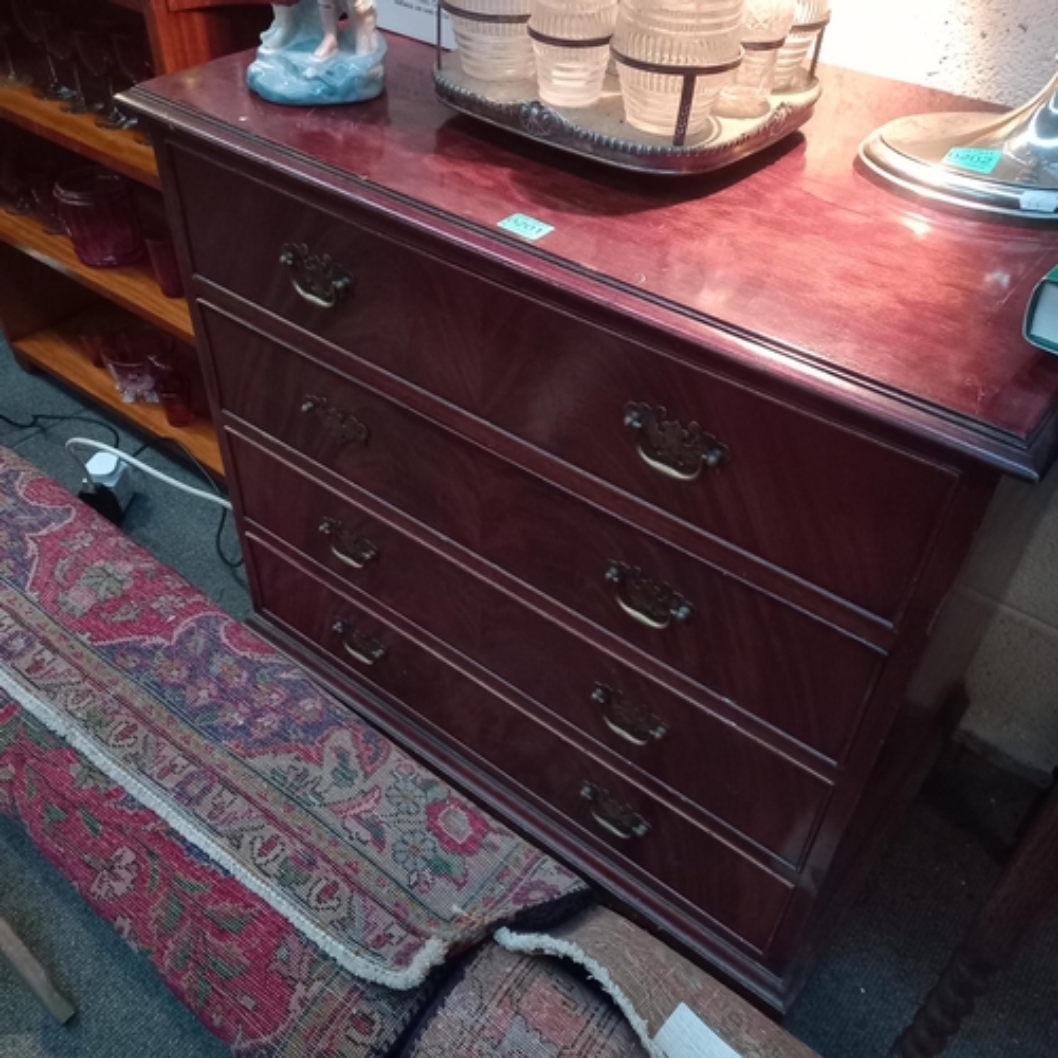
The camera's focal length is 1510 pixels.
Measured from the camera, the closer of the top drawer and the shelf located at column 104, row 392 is the top drawer.
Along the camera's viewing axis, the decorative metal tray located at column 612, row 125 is 1.30m out.
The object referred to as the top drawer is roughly 0.67m long.
